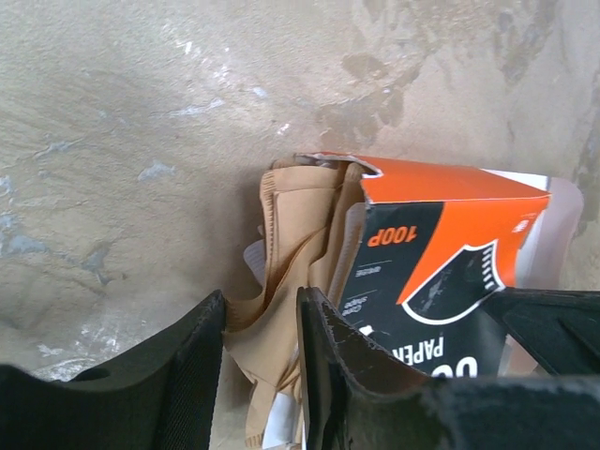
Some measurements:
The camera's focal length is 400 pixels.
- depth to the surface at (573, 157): 13.7 inches
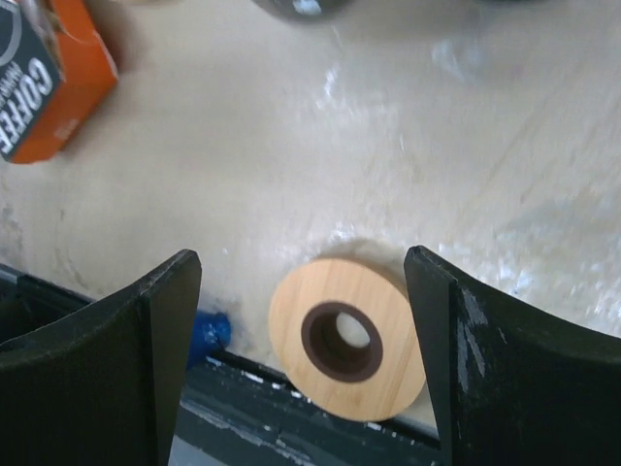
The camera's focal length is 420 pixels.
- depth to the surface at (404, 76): 9.9 inches
